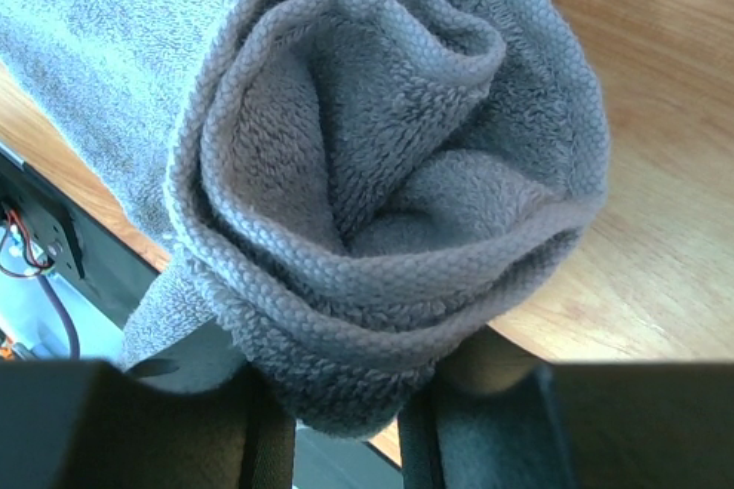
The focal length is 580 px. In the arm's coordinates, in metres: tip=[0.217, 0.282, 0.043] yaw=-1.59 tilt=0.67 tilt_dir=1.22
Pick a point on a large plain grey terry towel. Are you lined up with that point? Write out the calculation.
Large plain grey terry towel: at (291, 34)
Going straight down, the gripper lands at: (413, 198)
Gap right in the picture: about 0.003 m
Gap up in the picture: about 0.069 m
Picture right, in the arm's axes = (cos(yaw), sin(yaw)) = (cos(-1.59), sin(-1.59)) = (-0.019, -1.000)
Picture up, in the arm's axes = (-sin(yaw), cos(yaw)) = (1.000, -0.019)
Move = gap right * picture right + gap up * picture up = 0.003 * (-0.019, -1.000) + 0.069 * (1.000, -0.019) = (0.069, -0.004) m
Target = tip + move = (0.217, 0.282) + (0.069, -0.004) = (0.286, 0.278) m
Length of the move = sqrt(0.069^2 + (-0.004)^2) = 0.069 m
Lined up (within 0.02 m)? 0.069 >= 0.02, so no
